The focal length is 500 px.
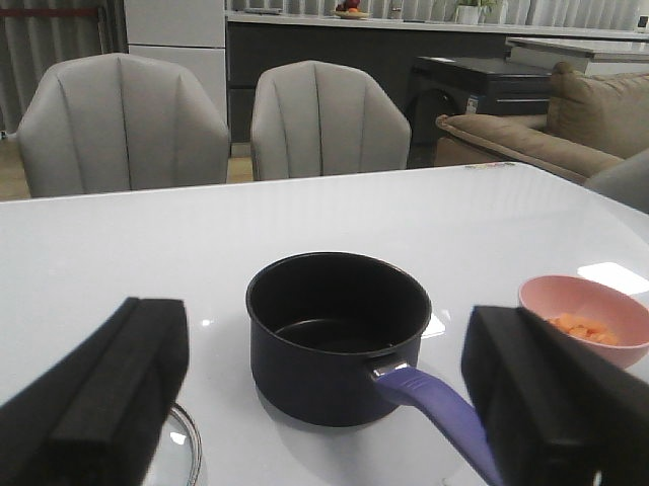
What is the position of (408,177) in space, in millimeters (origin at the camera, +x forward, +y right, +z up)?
(1047, 174, 90)

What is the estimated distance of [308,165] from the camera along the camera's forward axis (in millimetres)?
1474

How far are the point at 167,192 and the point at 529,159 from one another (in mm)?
1246

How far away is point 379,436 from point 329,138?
1.145 m

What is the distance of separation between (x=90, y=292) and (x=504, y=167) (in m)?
0.908

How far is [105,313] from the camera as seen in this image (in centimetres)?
55.9

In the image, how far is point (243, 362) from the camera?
0.494 metres

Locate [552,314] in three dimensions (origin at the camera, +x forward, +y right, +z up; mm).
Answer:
(573, 259, -108)

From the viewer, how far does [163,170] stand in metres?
1.333

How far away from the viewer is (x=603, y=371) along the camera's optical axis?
0.077 m

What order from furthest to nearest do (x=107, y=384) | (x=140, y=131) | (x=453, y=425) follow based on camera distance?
(x=140, y=131)
(x=453, y=425)
(x=107, y=384)

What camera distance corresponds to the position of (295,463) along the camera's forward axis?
0.395 meters

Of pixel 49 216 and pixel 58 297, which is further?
pixel 49 216

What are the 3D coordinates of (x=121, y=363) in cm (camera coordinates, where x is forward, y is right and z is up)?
(8.3, -3.4, -2.4)

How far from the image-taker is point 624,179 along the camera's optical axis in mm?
1010

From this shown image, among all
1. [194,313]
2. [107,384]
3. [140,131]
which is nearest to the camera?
[107,384]

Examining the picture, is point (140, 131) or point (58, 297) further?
point (140, 131)

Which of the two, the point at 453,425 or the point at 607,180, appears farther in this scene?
the point at 607,180

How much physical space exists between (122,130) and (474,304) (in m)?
1.043

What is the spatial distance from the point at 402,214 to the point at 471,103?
144.8 centimetres

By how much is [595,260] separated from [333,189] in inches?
17.92

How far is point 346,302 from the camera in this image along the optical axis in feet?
1.756

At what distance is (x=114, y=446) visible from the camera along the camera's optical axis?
0.230 feet
